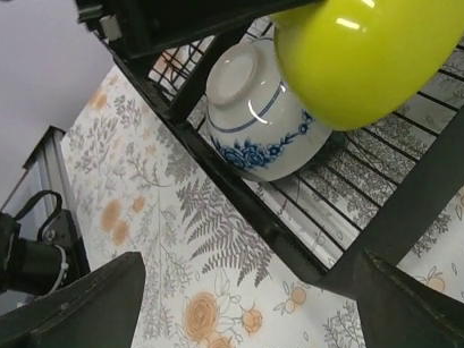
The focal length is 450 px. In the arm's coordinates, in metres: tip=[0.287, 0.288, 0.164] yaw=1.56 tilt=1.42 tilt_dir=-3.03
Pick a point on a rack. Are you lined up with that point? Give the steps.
Rack: pixel (377, 191)
Going straight down, the gripper lands at: (419, 337)
Offset right in the image ≈ -0.010 m
Offset up in the image ≈ 0.097 m
Image right, in the arm's axes = (cos(yaw), sin(yaw)) = (cos(1.56), sin(1.56)) = (0.011, 1.000)
Image up, in the arm's axes = (-sin(yaw), cos(yaw)) = (-1.000, 0.011)
Move = offset right · image right + offset up · image up = -0.010 · (0.011, 1.000) + 0.097 · (-1.000, 0.011) = (-0.097, -0.009) m
New position = tip + move = (0.287, 0.288) + (-0.097, -0.009) = (0.190, 0.279) m
Length of the move = √((-0.097)² + (-0.009)²) = 0.097 m
Lined up (within 0.02 m)? 0.097 ≥ 0.02, so no
